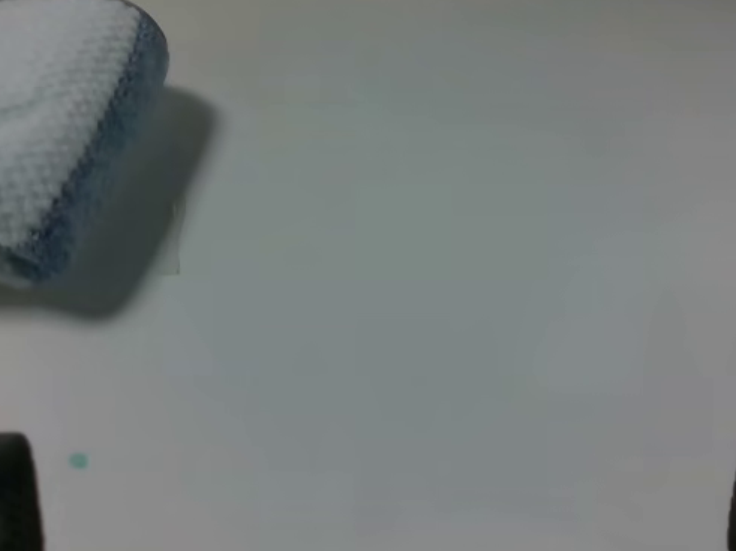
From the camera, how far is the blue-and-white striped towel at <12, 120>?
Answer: Around 429 mm.
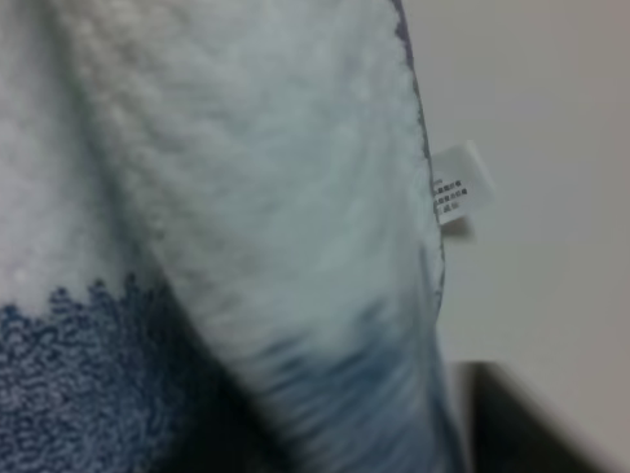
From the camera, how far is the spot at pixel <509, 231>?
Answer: Around 254 mm.
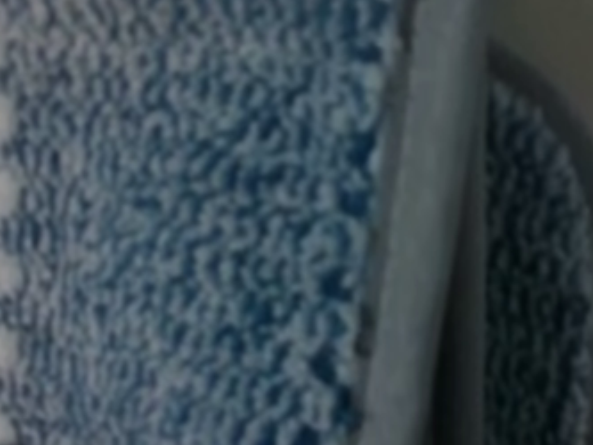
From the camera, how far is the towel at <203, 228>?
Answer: Around 108 mm.
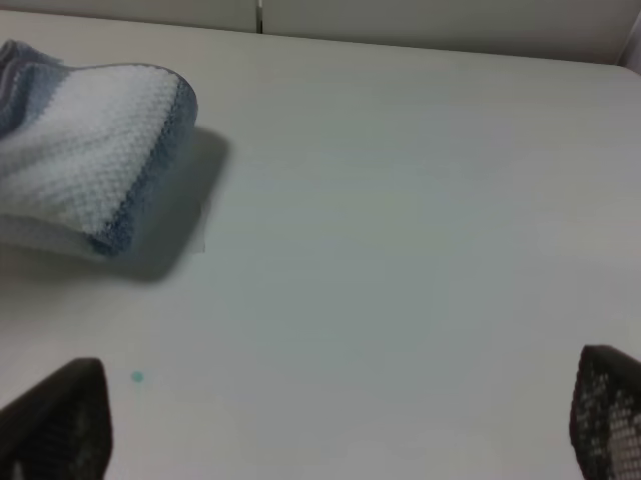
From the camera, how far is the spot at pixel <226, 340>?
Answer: Around 420 mm.
